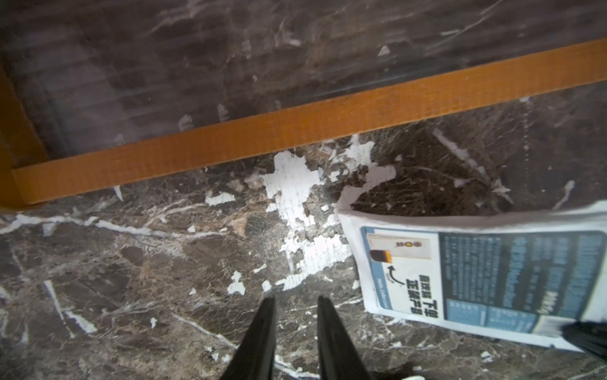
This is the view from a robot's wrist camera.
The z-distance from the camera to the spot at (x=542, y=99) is 13.6 centimetres.
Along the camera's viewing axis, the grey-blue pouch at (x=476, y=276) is 12.3 centimetres out.
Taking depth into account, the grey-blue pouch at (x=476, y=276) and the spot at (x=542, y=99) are 11.5 centimetres apart.
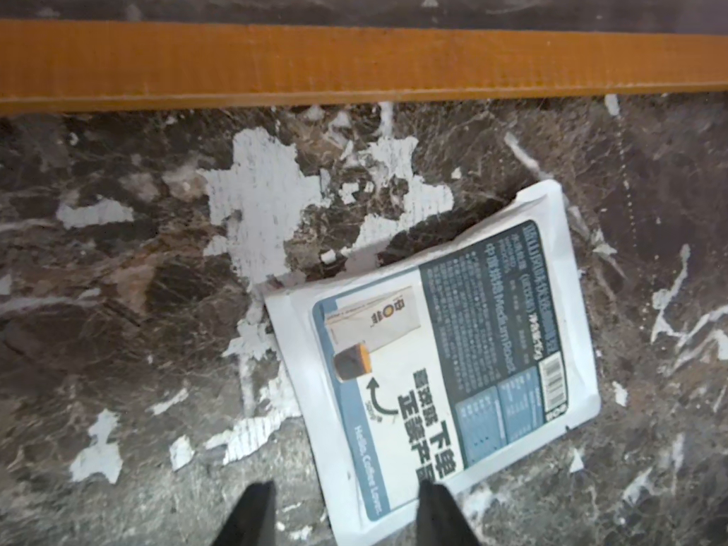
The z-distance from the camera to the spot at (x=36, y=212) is 13.3 centimetres.
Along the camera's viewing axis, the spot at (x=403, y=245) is 17.6 centimetres out.
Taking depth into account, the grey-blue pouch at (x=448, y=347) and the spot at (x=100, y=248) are 12.3 centimetres apart.
